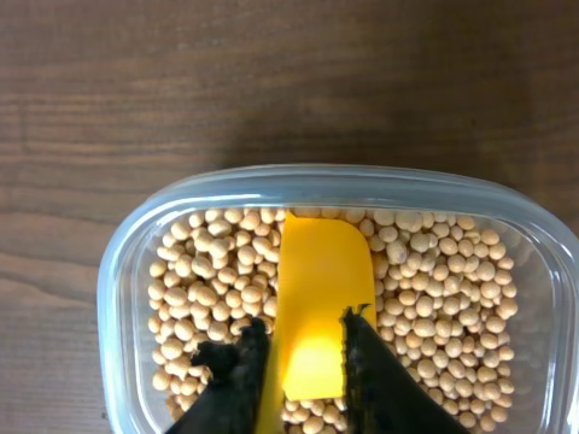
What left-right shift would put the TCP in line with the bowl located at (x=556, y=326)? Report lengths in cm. From here, 8.3 cm to the right.
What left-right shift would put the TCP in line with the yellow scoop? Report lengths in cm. From here, 0.9 cm to the right.
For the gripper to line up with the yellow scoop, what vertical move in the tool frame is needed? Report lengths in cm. 0.5 cm up in the wrist view.
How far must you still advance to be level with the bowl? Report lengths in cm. 2.7 cm ahead.
